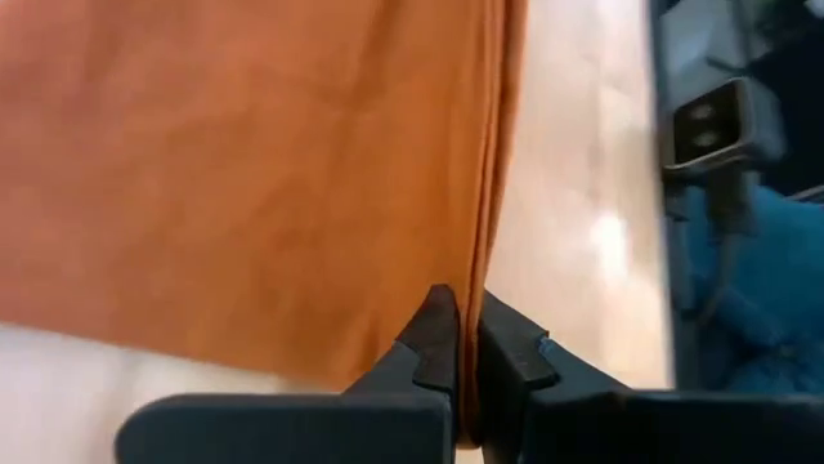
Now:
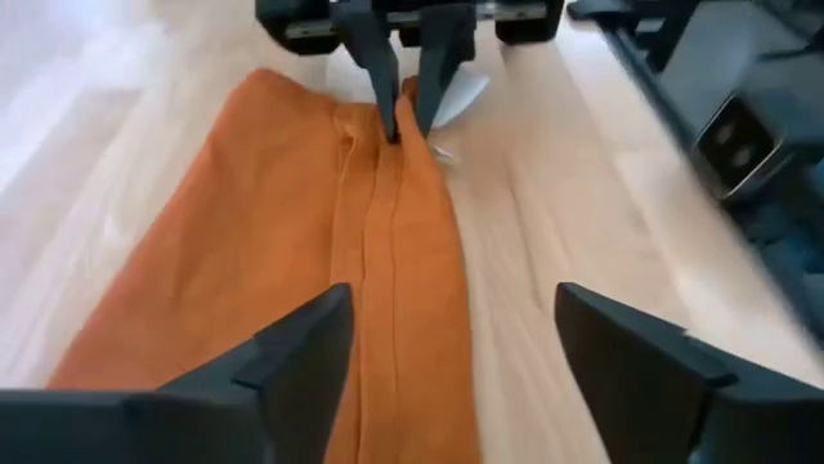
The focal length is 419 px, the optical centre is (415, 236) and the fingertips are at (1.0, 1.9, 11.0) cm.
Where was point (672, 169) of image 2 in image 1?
[639, 123]
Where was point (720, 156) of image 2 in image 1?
[686, 130]
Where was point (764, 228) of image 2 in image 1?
[681, 206]
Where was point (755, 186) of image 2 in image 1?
[698, 170]
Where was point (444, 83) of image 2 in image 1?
out of view
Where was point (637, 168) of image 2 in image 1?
[613, 107]
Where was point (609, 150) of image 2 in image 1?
[601, 79]
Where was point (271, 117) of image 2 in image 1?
out of view
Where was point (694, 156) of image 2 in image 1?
[663, 120]
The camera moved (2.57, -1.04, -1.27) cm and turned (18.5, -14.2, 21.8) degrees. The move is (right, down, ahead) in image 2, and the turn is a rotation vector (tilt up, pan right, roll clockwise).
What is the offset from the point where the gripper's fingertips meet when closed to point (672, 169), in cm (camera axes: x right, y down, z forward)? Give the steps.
In image 1: (639, 123)
Lens distortion: small
With the camera's turn undone = (639, 123) rotated by (-18.5, 14.2, -21.8) degrees = (729, 149)
Shift in x = 729 - 672 = 57 px
Pixels from centre = 729 - 415 = 314 px
Depth = (focal length * move right - pixels from centre * move ahead) / shift = (419 * 2.57 - 314 * (-1.27)) / 57 = (1076.83 - (-398.78)) / 57 = 1475.61 / 57 = 25.9 cm
Right of the camera ≈ 16.1 cm
Down from the camera ≈ -4.2 cm
From the fingertips = (right, down, depth) - fingertips = (16.1, -4.2, 25.9) - (1.0, 1.9, 11.0) = (15.1, -6.1, 14.9) cm
Between the fingers? no
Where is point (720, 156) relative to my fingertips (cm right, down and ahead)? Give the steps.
In image 1: (686, 130)
Lens distortion: small
With the camera's turn undone = (686, 130) rotated by (-18.5, 14.2, -21.8) degrees = (787, 133)
Shift in x = 787 - 720 = 67 px
Pixels from centre = 787 - 415 = 372 px
Depth = (focal length * move right - pixels from centre * move ahead) / shift = (419 * 2.57 - 372 * (-1.27)) / 67 = (1076.83 - (-472.44)) / 67 = 1549.27 / 67 = 23.1 cm
Right of the camera ≈ 17.1 cm
Down from the camera ≈ -4.5 cm
From the fingertips = (right, down, depth) - fingertips = (17.1, -4.5, 23.1) - (1.0, 1.9, 11.0) = (16.1, -6.4, 12.1) cm
Between the fingers? no
